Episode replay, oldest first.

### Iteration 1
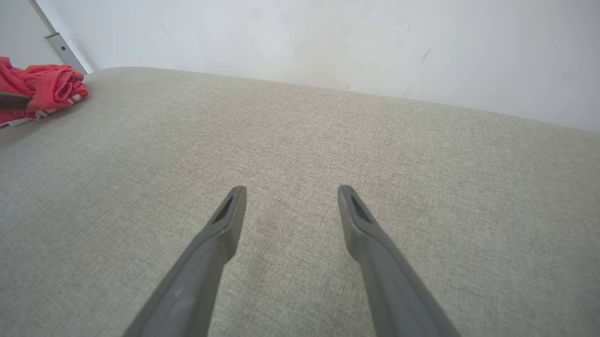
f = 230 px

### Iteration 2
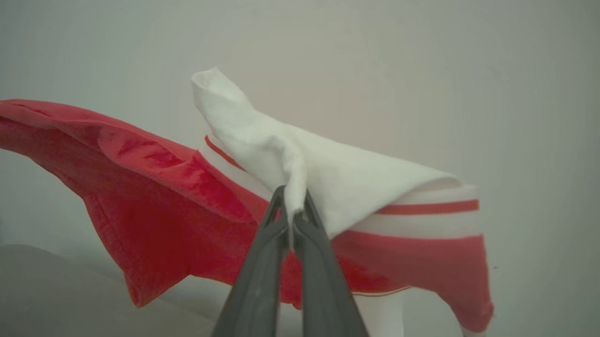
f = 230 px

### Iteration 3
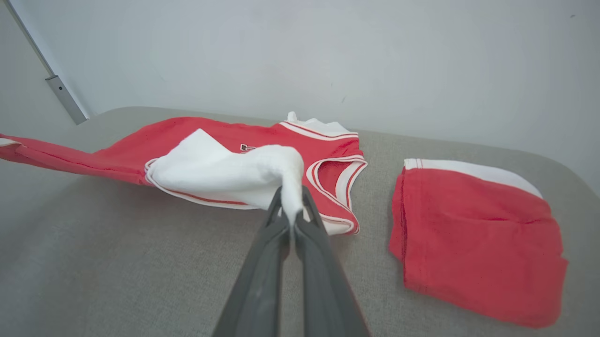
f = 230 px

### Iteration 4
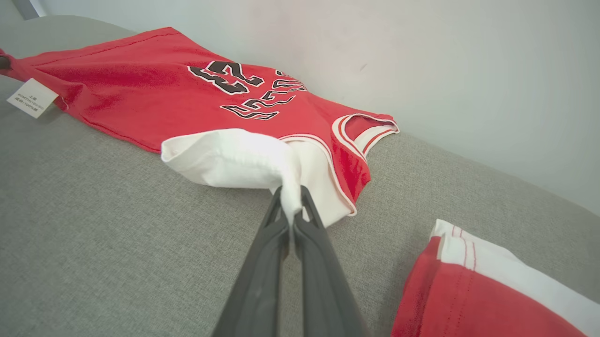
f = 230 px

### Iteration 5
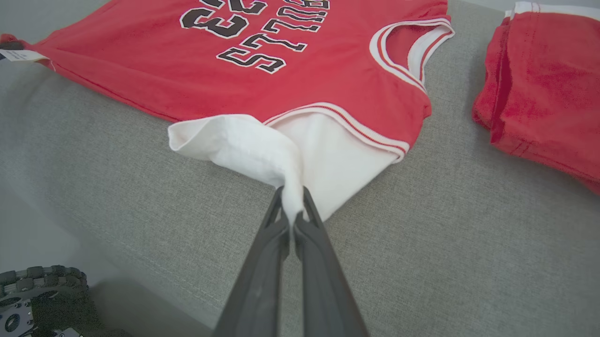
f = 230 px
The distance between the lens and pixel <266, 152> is 117 mm.
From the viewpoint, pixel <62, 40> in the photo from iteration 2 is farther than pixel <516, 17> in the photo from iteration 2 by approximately 171 mm.
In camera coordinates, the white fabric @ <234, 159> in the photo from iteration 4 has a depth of 127 mm.
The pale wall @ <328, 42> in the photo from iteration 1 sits 384 mm from the camera.
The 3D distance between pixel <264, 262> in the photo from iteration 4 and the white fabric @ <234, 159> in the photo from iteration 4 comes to 74 mm.
